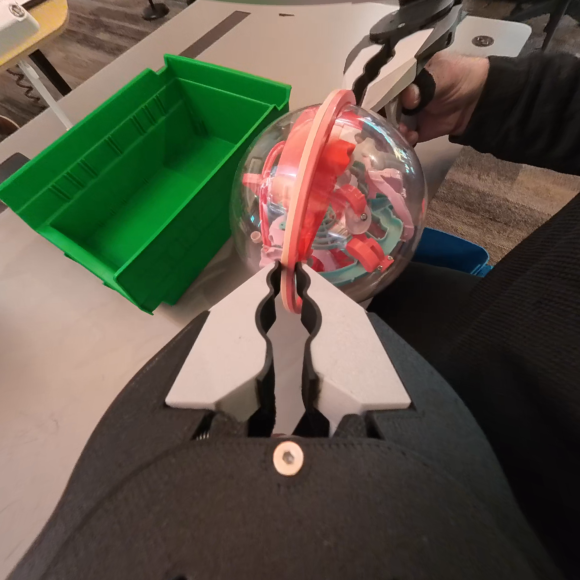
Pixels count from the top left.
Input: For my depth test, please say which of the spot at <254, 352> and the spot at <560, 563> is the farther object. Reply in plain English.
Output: The spot at <560, 563> is the more distant one.
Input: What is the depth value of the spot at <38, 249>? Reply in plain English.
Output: Close to 14.2 inches.
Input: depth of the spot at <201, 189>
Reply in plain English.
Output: About 9.2 inches from the camera.
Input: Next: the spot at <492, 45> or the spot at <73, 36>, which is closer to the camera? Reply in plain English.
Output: It looks like the spot at <492, 45> is nearer.
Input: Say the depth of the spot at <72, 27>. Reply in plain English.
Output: 92.4 inches.
